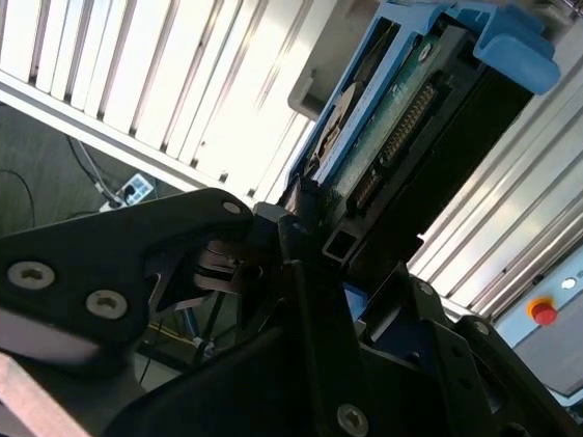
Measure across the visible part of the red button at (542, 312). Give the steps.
Actual size ≈ 3.1 cm
Edge pixels: (535, 305), (552, 322)
Apparent size = √((552 − 535)² + (322 − 305)²) = 24 px
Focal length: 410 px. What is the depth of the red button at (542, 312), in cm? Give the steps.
Distance = focal length × actual size ÷ apparent size = 410 × 3.1 ÷ 24 = 53.0 cm
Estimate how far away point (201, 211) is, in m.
0.102
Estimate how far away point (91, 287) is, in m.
0.070
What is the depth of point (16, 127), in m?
1.360
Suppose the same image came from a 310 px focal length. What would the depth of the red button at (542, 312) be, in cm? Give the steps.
Distance = focal length × actual size ÷ apparent size = 310 × 3.1 ÷ 24 = 40.0 cm
